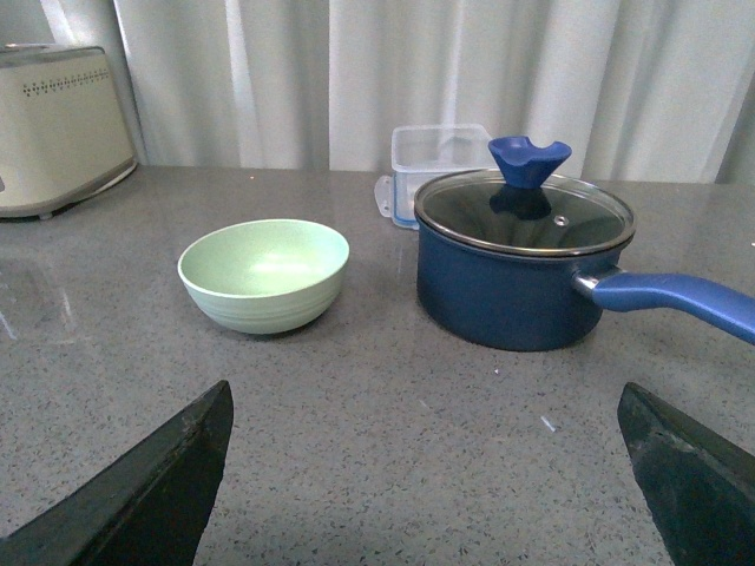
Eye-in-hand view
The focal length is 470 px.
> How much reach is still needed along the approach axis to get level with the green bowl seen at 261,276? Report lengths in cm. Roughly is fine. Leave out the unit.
30
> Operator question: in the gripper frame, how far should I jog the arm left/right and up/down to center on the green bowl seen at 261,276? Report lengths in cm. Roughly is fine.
11 left and 13 down
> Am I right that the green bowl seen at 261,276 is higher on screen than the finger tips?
yes
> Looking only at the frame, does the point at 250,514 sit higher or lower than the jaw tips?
lower
